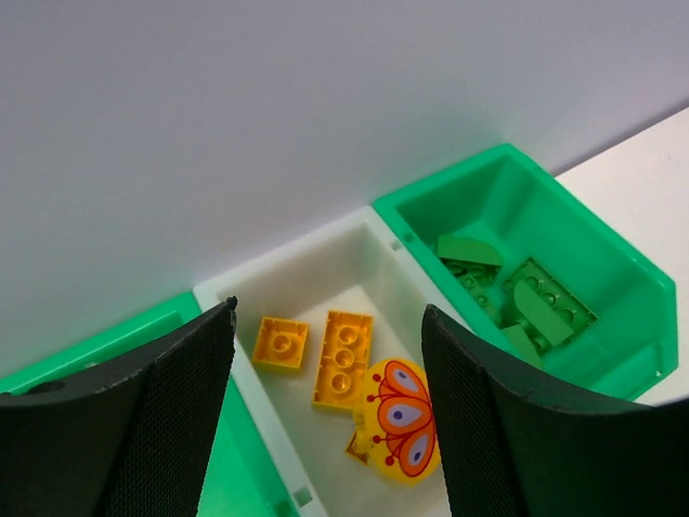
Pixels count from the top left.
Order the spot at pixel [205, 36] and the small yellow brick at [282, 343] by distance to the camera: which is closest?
the spot at pixel [205, 36]

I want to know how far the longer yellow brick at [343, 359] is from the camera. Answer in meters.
0.276m

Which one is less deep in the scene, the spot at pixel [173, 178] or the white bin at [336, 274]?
the spot at pixel [173, 178]

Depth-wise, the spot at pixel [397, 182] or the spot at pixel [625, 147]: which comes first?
the spot at pixel [397, 182]

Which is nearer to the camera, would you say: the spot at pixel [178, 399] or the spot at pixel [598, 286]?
the spot at pixel [178, 399]

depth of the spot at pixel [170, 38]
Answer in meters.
0.143m

